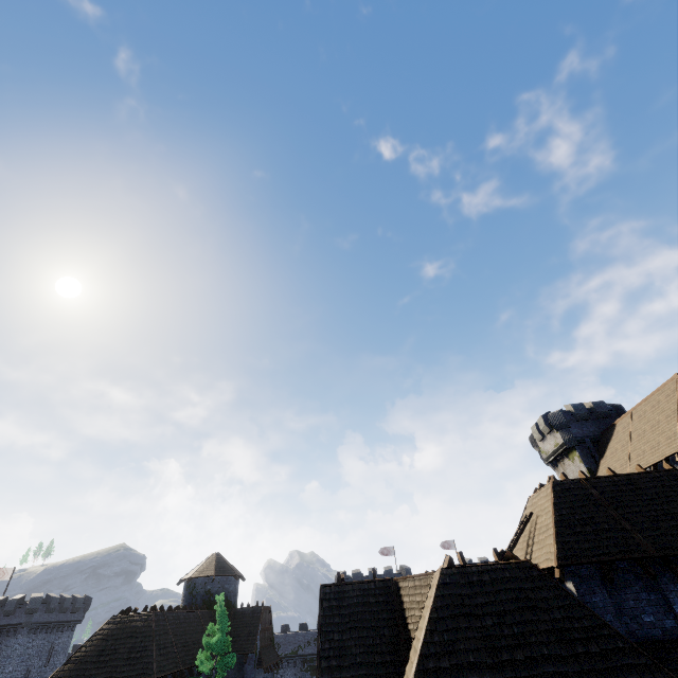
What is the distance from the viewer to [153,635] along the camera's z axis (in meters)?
22.4

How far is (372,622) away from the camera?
12453mm

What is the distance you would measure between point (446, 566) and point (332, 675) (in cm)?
511

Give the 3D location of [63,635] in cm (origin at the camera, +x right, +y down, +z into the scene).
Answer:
(-4045, 4340, 4969)

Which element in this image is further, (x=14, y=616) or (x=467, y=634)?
(x=14, y=616)

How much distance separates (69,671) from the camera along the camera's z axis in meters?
21.0

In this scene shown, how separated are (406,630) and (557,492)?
28.3 feet

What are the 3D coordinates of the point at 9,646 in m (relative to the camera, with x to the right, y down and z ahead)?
(-42.28, 39.43, 43.44)

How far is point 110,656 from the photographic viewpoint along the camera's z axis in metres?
21.5

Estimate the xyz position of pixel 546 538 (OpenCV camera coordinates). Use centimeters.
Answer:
(840, 810, 1374)

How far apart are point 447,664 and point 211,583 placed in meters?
32.9

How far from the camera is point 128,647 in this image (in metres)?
21.9

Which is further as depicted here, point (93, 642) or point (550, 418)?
point (550, 418)

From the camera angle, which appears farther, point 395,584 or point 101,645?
point 101,645

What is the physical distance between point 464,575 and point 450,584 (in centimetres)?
57

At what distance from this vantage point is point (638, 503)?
45.6 feet

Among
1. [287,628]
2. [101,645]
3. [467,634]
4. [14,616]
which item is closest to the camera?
[467,634]

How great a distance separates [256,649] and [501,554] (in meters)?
29.6

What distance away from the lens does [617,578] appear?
12008 mm

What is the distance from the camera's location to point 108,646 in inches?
868

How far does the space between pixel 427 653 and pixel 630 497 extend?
11.1 m

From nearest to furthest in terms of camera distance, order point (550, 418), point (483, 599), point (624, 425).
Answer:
1. point (483, 599)
2. point (624, 425)
3. point (550, 418)

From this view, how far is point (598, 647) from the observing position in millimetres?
9000
